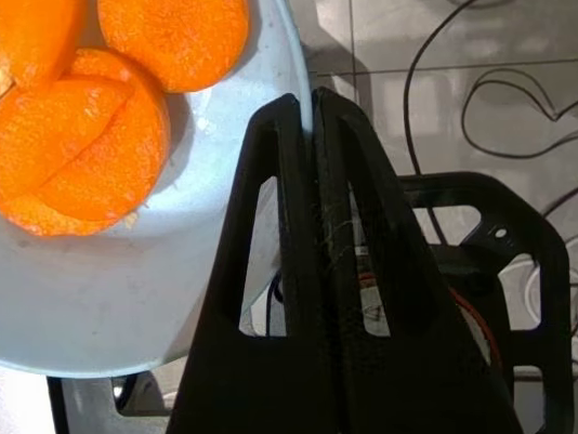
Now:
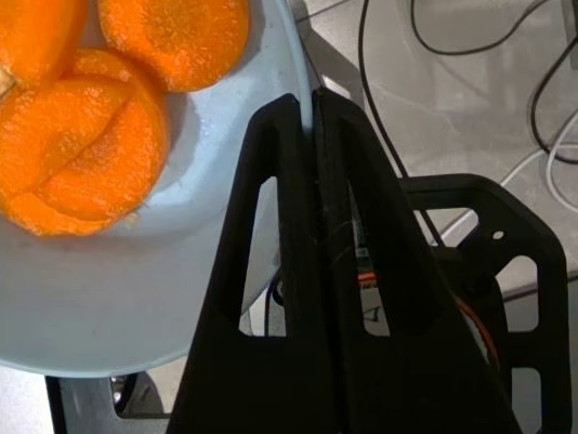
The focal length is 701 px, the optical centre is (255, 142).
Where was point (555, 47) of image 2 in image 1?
out of view
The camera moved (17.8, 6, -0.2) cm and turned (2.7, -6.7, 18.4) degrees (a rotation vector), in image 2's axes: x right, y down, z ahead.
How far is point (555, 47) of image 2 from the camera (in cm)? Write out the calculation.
Match in image 1: out of view, so can't triangulate
Depth ≈ 99.3 cm
